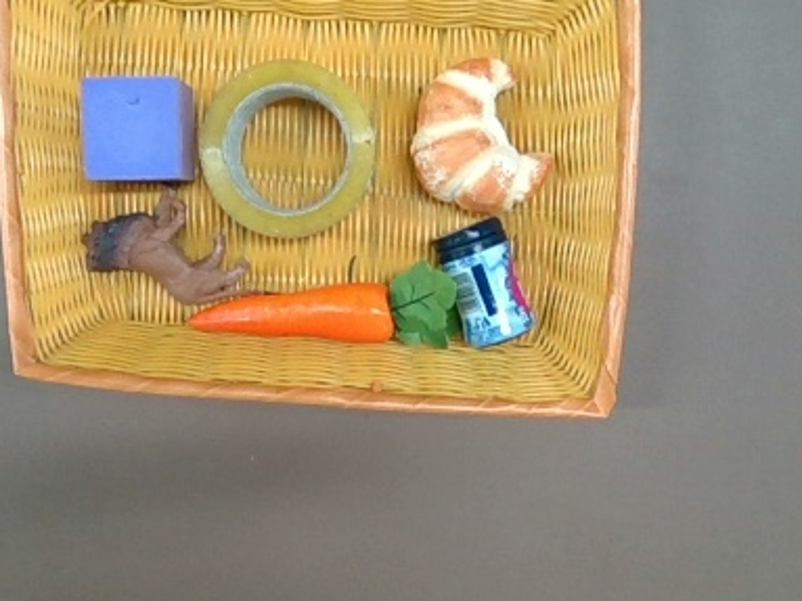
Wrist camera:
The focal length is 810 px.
Looking at a see-through print of this image from behind, is the purple cube seen at (137, 116) to the right or left of the tape? -> Right
Dragging a cursor across the photo from the right edge to the left edge, which would it pass first, the tape or the purple cube seen at (137, 116)? -> The tape
If a camera's view just spans the yellow tray seen at (197, 1), would the tape at that same distance fit inside it too? -> Yes
If the yellow tray seen at (197, 1) were tagged 'large' and the tape tagged 'small', would the tags be wrong? -> No
